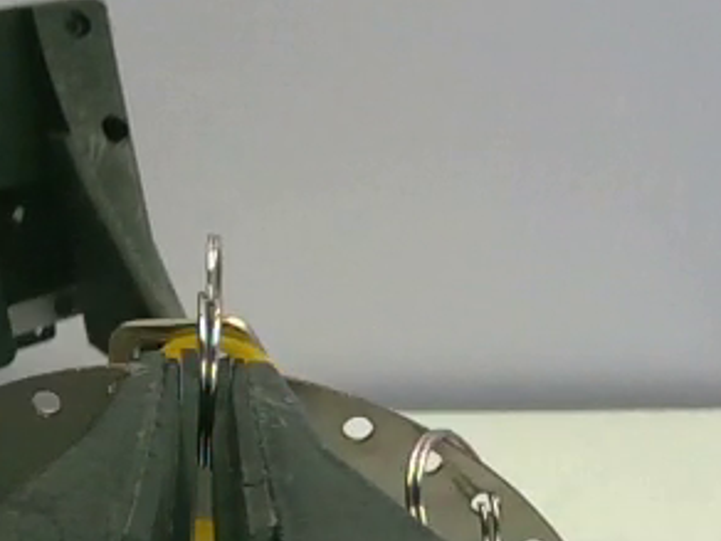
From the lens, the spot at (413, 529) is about 8.8 centimetres away.
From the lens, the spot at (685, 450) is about 89.0 centimetres away.
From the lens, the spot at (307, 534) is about 8.6 centimetres away.
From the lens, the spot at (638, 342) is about 92.3 centimetres away.
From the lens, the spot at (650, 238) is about 87.5 centimetres away.
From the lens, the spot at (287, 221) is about 77.6 centimetres away.
